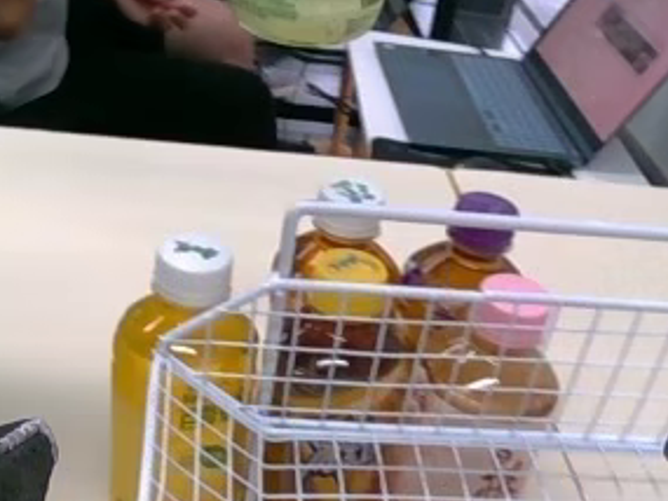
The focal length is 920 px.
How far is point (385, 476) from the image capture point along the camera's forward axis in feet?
1.162

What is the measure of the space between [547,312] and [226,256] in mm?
122

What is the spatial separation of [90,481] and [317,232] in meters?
0.163

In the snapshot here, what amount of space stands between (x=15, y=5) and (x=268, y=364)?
33.53 inches

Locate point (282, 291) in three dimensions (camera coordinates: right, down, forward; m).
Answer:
(-0.015, 0.012, 0.255)

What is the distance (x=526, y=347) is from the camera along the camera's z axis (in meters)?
0.357

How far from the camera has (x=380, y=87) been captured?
125.5cm

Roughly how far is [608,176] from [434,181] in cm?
44.7

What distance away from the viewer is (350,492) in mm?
365

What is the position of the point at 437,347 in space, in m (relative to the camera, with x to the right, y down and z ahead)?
(0.040, 0.039, 0.361)

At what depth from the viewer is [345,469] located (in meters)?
0.355

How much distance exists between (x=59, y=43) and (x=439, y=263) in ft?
2.760

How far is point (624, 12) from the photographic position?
120.3 cm

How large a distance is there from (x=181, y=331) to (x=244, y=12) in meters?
0.145

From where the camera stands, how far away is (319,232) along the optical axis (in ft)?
1.345

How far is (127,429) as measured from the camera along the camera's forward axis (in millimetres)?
362

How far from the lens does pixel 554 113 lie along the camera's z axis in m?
1.250

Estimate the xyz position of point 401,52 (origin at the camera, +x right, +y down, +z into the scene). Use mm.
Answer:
(96, -281, 1368)
